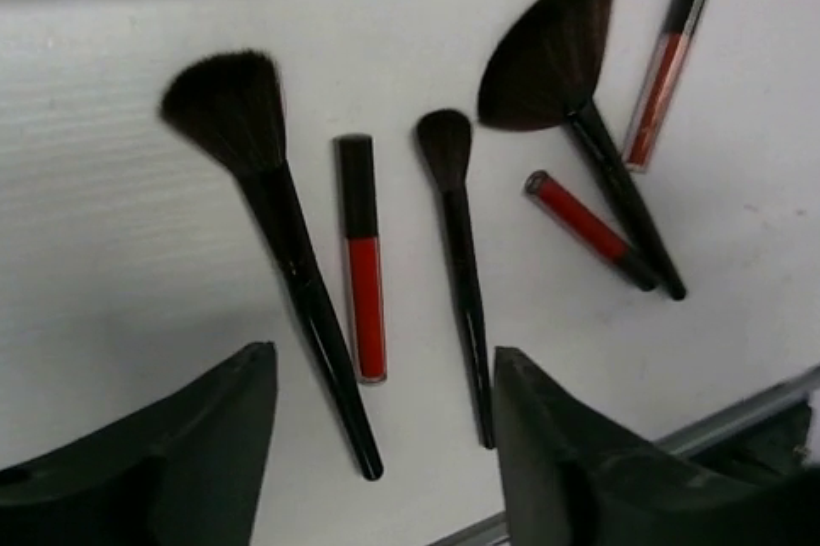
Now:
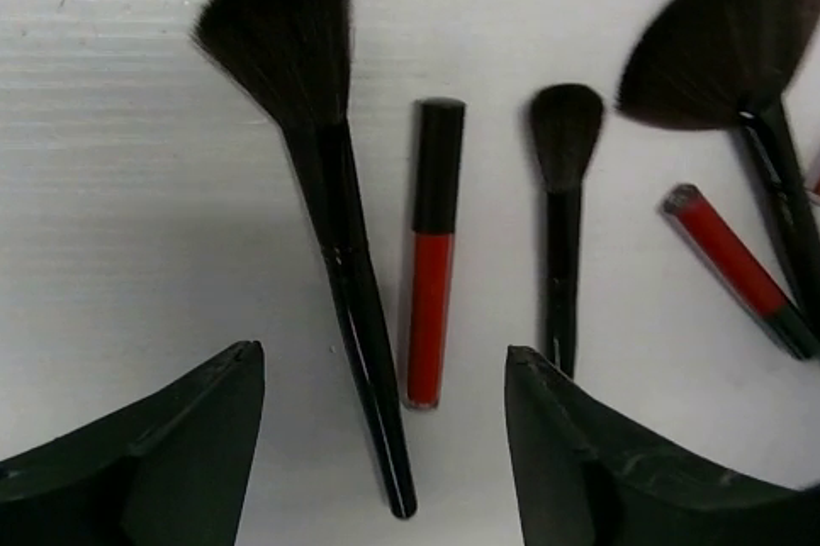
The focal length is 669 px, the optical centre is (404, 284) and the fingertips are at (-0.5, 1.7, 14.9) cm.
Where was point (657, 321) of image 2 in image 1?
[538, 280]
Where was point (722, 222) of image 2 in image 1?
[570, 195]
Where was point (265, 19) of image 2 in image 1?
[217, 95]
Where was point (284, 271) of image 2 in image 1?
[249, 287]
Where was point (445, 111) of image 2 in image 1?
[357, 143]
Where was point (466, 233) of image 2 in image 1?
[385, 234]
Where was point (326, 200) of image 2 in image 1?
[279, 227]
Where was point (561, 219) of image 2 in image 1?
[453, 212]
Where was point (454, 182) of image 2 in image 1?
[372, 196]
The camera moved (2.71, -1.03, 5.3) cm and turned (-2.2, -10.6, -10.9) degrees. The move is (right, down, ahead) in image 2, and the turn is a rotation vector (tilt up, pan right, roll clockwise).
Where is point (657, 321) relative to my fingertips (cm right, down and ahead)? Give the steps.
Match in image 1: (538, 280)
Lens distortion: small
With the camera's turn undone = (538, 280) rotated by (2.2, 10.6, 10.9) degrees = (673, 293)
Parallax in y = 293 - 321 = -28 px
Pixels from centre = 293 - 284 = 9 px
Depth = (focal length * move down - pixels from centre * move ahead) / parallax = (669 * (-1.03) - 9 * 5.3) / (-28) = (-689.07 - 47.7) / (-28) = -736.77 / (-28) = 26.3 cm
Right of the camera = (x - centre x) * depth / focal length = (657 - 404) * 26.3 / 669 = 9.9 cm
Down from the camera = (y - centre y) * depth / focal length = (321 - 284) * 26.3 / 669 = 1.5 cm
From the fingertips = (right, down, depth) - fingertips = (9.9, 1.5, 26.3) - (-0.5, 1.7, 14.9) = (10.4, -0.2, 11.4) cm
Would the fingertips close on that exact spot? no
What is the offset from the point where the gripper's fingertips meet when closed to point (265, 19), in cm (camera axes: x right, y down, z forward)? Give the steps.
Match in image 1: (217, 95)
Lens distortion: small
With the camera's turn undone = (217, 95) rotated by (2.2, 10.6, 10.9) degrees = (383, 53)
Parallax in x = 383 - 265 = 118 px
Pixels from centre = 383 - 404 = -21 px
Depth = (focal length * move right - pixels from centre * move ahead) / parallax = (669 * 2.71 - (-21) * 5.3) / 118 = (1812.99 - (-111.3)) / 118 = 1924.29 / 118 = 16.3 cm
Right of the camera = (x - centre x) * depth / focal length = (265 - 404) * 16.3 / 669 = -3.4 cm
Down from the camera = (y - centre y) * depth / focal length = (19 - 284) * 16.3 / 669 = -6.5 cm
From the fingertips = (right, down, depth) - fingertips = (-3.4, -6.5, 16.3) - (-0.5, 1.7, 14.9) = (-2.9, -8.2, 1.4) cm
Would the fingertips close on that exact spot? no
